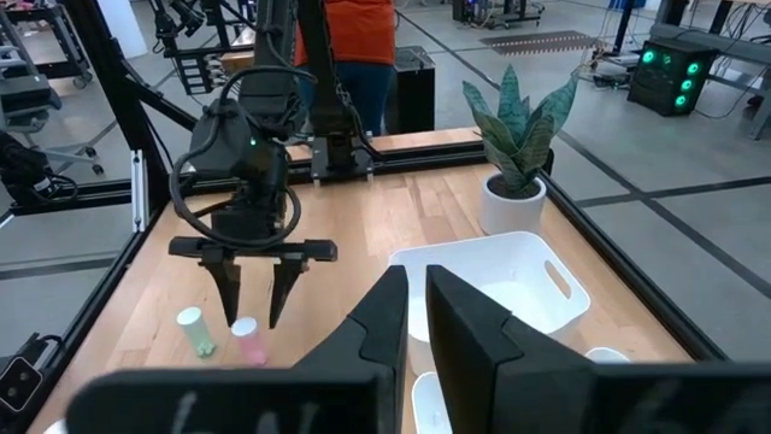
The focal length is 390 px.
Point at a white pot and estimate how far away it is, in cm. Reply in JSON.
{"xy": [507, 215], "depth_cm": 58.4}
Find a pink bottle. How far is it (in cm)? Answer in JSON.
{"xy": [245, 329], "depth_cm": 41.6}
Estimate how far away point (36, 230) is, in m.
2.151
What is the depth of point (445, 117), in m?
3.153
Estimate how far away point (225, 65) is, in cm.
181.3
